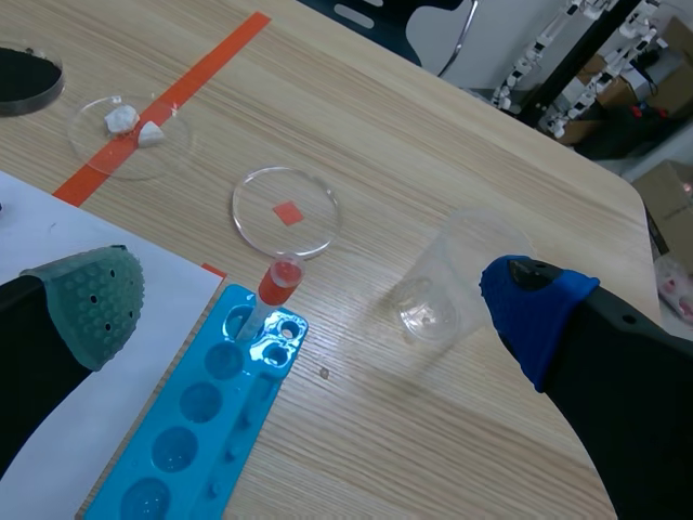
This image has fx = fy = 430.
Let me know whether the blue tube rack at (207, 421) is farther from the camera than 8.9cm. yes
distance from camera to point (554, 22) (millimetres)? ~1319mm
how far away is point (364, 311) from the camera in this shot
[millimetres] ~318mm
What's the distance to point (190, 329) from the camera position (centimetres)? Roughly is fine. ~27cm
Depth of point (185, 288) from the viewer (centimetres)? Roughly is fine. ~28cm
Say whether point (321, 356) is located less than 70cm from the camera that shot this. yes
